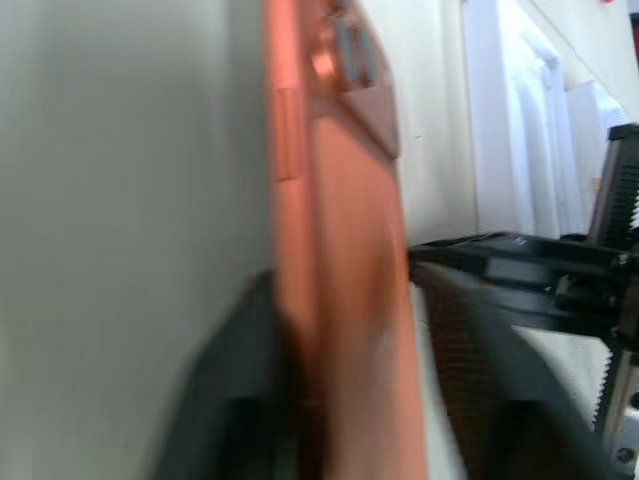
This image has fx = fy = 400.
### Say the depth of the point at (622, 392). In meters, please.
0.131

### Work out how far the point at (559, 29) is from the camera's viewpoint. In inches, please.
13.8

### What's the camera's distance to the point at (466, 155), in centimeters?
20.1

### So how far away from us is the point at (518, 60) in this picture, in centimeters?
26.2

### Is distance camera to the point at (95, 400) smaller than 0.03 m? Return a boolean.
false

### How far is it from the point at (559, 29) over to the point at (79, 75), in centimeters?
40.9

